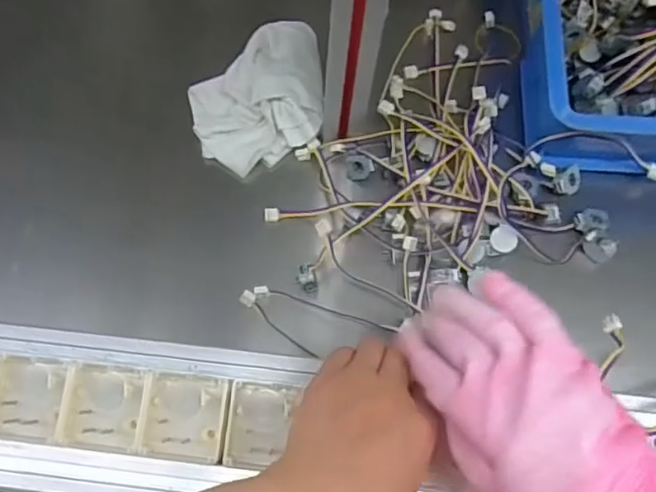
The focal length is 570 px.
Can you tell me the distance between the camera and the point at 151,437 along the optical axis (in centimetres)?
34.7

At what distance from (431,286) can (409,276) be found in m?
0.021

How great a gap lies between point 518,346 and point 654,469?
79mm

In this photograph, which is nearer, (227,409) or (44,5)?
(227,409)

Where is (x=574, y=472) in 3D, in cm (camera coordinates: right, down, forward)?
(11.1, 10.2, 26.4)

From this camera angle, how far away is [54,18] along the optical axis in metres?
1.950

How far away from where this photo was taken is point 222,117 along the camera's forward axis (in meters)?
0.570

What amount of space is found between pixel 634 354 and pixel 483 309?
0.438m

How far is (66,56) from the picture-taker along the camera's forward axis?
202.0cm

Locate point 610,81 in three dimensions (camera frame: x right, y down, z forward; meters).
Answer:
(0.263, -0.154, 0.551)

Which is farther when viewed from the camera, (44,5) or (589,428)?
(44,5)

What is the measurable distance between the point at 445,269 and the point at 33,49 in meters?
1.859

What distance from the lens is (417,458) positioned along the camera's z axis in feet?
0.951

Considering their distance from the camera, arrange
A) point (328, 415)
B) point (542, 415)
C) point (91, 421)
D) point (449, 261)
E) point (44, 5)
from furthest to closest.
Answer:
point (44, 5)
point (449, 261)
point (91, 421)
point (328, 415)
point (542, 415)

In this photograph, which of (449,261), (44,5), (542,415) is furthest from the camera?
(44,5)

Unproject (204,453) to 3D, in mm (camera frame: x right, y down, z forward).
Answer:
(-76, 127, 344)

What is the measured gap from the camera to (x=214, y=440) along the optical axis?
348 millimetres

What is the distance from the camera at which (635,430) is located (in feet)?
0.920

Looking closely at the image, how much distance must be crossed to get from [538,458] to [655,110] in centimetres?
41.5

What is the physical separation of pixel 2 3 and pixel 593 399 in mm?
1973

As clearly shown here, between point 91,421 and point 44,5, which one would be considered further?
point 44,5

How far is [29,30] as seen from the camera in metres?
1.829

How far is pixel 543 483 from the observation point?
27.0 centimetres
